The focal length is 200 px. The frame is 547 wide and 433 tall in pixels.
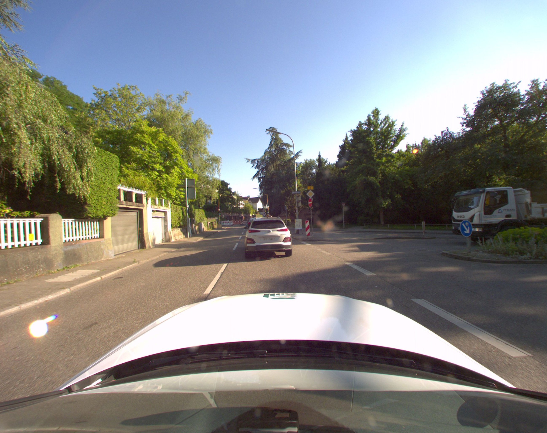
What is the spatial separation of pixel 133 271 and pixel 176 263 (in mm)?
1296

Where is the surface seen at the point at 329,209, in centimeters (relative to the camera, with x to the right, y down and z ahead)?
(734, -80, 2858)

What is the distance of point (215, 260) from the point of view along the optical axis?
7.66m

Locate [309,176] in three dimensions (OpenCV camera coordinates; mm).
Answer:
(10500, -12480, 67613)

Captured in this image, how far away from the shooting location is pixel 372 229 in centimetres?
2267

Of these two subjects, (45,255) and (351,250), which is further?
(351,250)

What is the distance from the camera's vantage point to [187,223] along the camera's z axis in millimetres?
20808

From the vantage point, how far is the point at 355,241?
12.2 metres

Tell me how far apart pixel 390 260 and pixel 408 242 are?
5.84 metres

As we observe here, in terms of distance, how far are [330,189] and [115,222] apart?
2240 centimetres

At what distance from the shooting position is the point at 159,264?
24.8 ft

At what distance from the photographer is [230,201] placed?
71.4 meters

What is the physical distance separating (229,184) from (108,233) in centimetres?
6486

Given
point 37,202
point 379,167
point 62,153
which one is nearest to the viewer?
point 62,153

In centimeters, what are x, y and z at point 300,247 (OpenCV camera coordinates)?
(116, 158, 1027)

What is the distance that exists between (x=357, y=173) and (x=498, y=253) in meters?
19.6

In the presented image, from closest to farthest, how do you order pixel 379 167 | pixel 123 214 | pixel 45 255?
1. pixel 45 255
2. pixel 123 214
3. pixel 379 167

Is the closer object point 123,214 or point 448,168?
point 123,214

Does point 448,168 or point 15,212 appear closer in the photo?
point 15,212

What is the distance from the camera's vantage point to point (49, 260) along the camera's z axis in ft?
21.0

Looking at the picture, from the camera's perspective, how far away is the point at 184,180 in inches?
750

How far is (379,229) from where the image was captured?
75.0 feet

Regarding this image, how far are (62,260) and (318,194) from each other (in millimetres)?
25204
